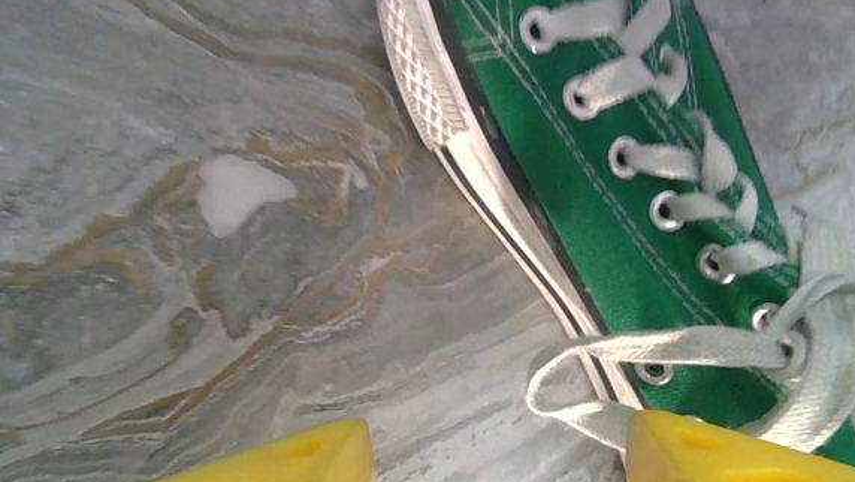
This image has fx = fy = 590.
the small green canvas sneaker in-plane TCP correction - Right: 0.02 m / up: 0.04 m
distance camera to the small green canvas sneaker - 0.13 m
